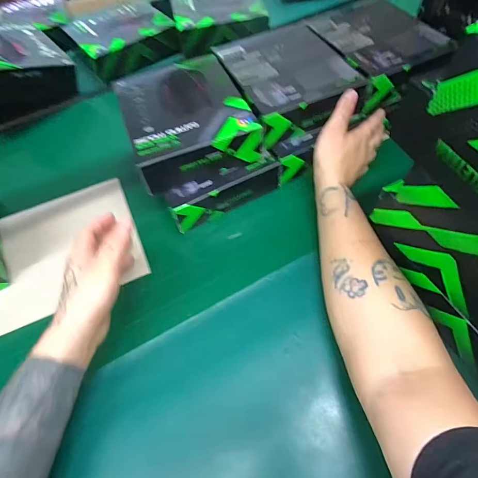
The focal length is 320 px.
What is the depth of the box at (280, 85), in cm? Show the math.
Opposite edges: (264, 139), (367, 81)
Actual size ≈ 17.4 cm
Size in pixels = √((367 - 264)² + (139 - 81)²) = 118 px
Depth = focal length × actual size / size in pixels = 320 × 17.4 / 118 = 47.2 cm
